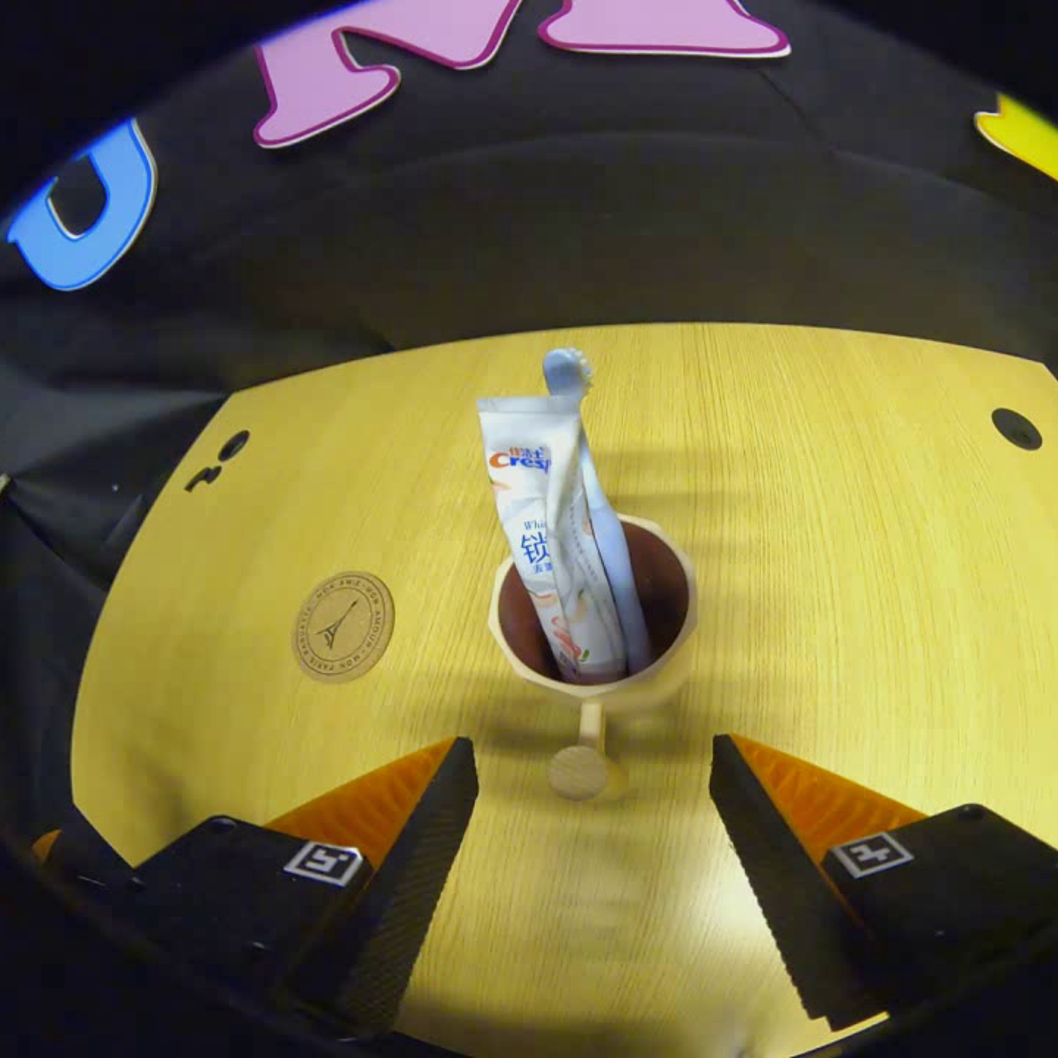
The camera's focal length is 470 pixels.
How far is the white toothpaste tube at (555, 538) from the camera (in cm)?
16.8
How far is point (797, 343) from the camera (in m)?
0.373
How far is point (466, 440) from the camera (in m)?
0.377
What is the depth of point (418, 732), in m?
0.247
